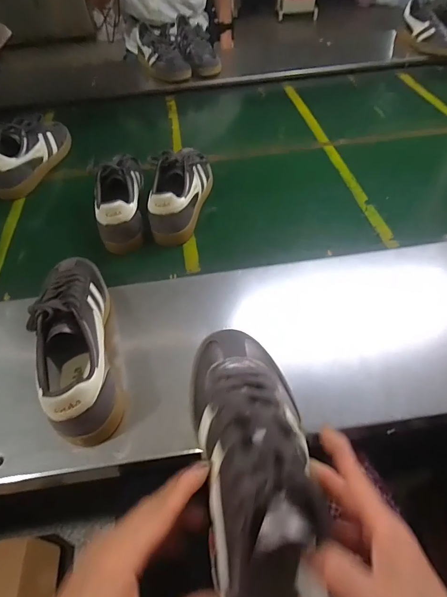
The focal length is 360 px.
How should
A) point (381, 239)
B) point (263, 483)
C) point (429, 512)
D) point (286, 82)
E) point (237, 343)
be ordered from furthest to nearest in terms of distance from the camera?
point (286, 82) → point (429, 512) → point (381, 239) → point (237, 343) → point (263, 483)

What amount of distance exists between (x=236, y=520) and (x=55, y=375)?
30.0cm

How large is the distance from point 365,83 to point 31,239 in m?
1.047

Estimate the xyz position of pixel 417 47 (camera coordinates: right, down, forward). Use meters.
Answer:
(0.632, -0.818, 1.147)

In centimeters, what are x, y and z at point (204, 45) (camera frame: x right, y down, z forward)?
(-5.9, -79.7, 110.1)

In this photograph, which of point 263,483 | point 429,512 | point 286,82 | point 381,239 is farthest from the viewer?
point 286,82

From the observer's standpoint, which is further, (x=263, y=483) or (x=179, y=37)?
(x=179, y=37)

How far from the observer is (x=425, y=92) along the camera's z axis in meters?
1.052

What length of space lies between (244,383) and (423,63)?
129.7 centimetres

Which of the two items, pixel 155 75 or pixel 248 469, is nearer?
pixel 248 469

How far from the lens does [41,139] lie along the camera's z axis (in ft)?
2.687

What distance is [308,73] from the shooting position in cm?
112.6

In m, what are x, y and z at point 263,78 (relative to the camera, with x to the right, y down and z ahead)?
(0.128, -0.704, 1.129)

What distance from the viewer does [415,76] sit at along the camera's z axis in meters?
1.130

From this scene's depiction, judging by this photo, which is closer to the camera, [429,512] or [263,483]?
[263,483]

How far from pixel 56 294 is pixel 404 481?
100.6 centimetres

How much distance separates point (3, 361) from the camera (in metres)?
0.571

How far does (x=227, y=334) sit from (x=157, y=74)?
1.072 m

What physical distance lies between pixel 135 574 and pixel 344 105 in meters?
1.155

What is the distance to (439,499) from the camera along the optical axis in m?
0.925

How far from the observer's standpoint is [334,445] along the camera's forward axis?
0.936ft

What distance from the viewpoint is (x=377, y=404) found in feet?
1.421

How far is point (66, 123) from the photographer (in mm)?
1069
